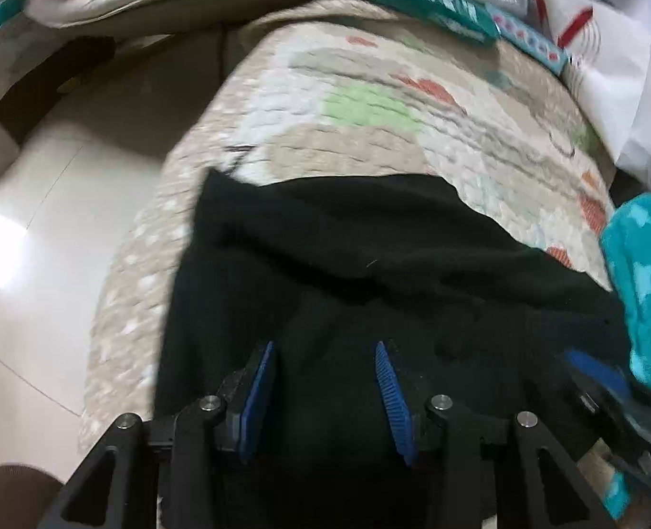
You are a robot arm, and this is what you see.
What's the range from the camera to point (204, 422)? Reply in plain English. From the viewpoint of this photo, point (204, 422) is 6.5 centimetres away.
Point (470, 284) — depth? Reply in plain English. Measured from the camera, point (470, 284) is 16.6 centimetres away.
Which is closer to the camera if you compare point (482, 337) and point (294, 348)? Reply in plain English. Checking point (482, 337) against point (294, 348), the one with less depth is point (294, 348).
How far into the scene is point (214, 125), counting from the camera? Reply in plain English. From where the picture was taken, point (214, 125) is about 22.9 centimetres away.
